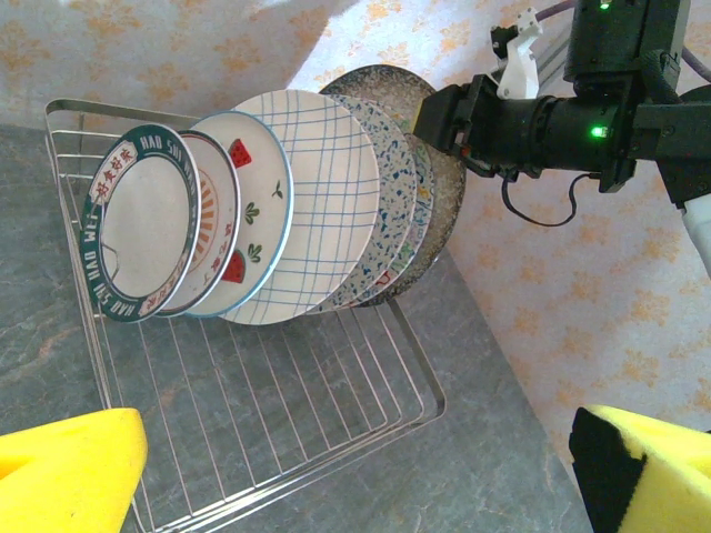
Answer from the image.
> What depth would a depth sensor at the camera report for point <424, 190>? No need to be exact. Answer in a sentence.
Looking through the camera, point <424, 190> is about 44 cm away.
> Which one's further back, point <520, 347> or the green-rimmed plate at <140, 223>? Answer in a sentence.
Given point <520, 347> and the green-rimmed plate at <140, 223>, the farther one from the lens is point <520, 347>.
> how far away is point <264, 462> from the camera in this shot
No need to be exact. Answer in a sentence.
The camera is separated from point <264, 462> by 44 cm.
> What's the distance to point <22, 221> from the camera position? No need to be exact. Answer in a sentence.
The estimated depth of point <22, 221> from the camera is 44 cm.
